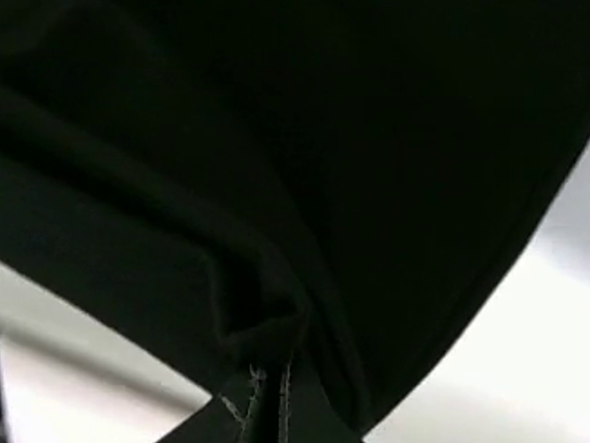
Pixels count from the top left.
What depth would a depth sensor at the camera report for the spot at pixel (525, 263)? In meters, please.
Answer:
roughly 0.335 metres
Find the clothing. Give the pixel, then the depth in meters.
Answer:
(418, 53), 0.303 metres
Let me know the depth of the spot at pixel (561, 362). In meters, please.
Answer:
roughly 0.341 metres
